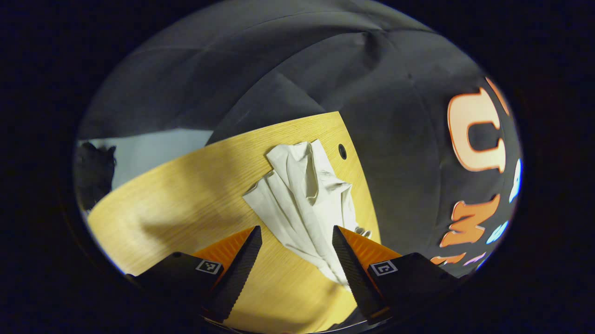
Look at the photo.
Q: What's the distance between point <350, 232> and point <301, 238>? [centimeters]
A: 11.7
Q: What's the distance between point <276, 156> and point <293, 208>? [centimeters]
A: 9.0
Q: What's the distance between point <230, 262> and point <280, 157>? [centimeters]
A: 17.0
